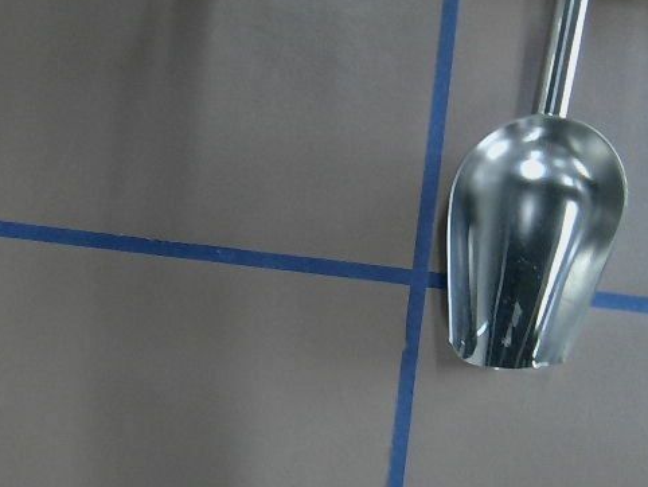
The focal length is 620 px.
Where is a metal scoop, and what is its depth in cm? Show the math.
Pixel: (537, 201)
Endpoints: (474, 149), (624, 197)
Size in the image = sqrt((624 - 474)^2 + (197 - 149)^2) = 157 px
Physical size: about 8.6 cm
Distance = focal length * physical size / size in the image = 620 * 8.6 / 157 = 34.0 cm
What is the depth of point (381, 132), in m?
0.389
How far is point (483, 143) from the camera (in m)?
0.346
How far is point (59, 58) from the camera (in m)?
0.393
